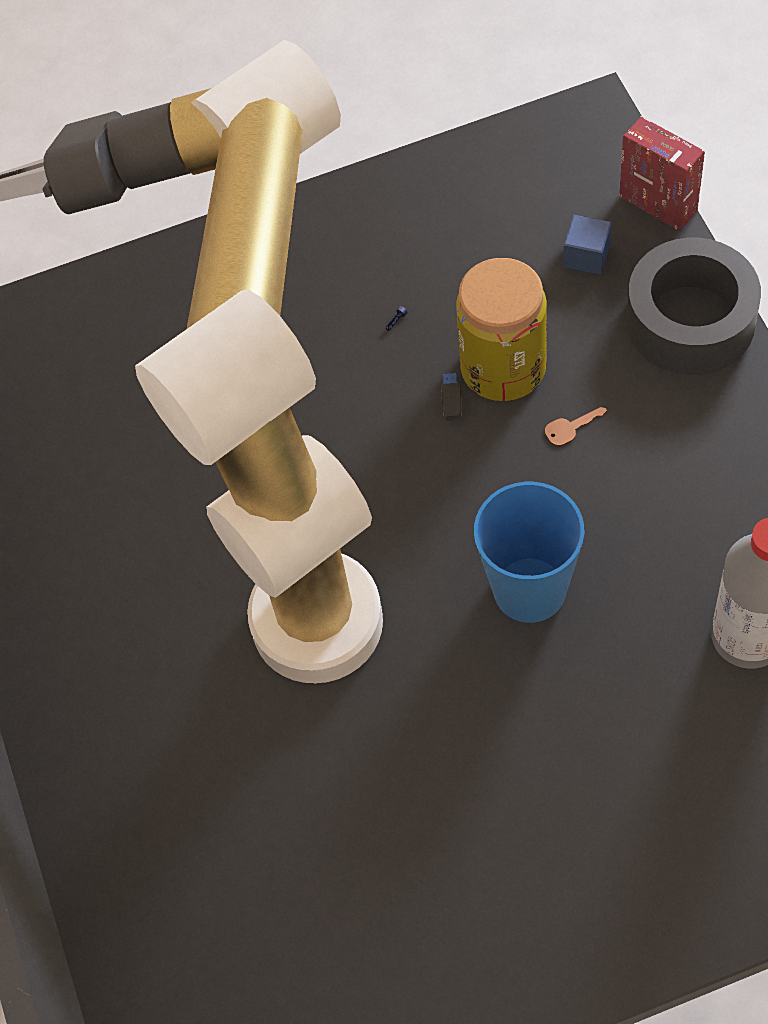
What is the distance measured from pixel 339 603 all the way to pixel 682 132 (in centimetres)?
150.9

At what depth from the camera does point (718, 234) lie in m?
2.592

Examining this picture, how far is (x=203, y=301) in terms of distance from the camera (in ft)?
4.030

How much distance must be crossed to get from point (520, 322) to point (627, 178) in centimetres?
25.1

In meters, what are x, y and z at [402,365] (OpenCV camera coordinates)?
(0.017, -0.132, 1.603)

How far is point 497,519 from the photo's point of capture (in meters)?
1.435

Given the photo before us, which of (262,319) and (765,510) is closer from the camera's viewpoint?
(262,319)

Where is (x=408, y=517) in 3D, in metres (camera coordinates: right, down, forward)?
(0.021, 0.005, 1.529)

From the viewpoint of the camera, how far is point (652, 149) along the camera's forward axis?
5.202ft

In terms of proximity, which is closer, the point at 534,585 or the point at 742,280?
the point at 534,585

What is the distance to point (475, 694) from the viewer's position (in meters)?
1.448

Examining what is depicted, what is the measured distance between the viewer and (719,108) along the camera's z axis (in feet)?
8.865

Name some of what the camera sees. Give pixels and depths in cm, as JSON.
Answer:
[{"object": "key", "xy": [569, 428], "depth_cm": 155.5}]

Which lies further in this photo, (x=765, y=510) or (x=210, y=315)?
(x=765, y=510)

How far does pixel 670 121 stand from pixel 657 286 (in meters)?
1.184

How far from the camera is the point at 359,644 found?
4.722 feet

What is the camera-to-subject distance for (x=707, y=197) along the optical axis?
2.625 m

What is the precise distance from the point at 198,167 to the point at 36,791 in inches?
20.54
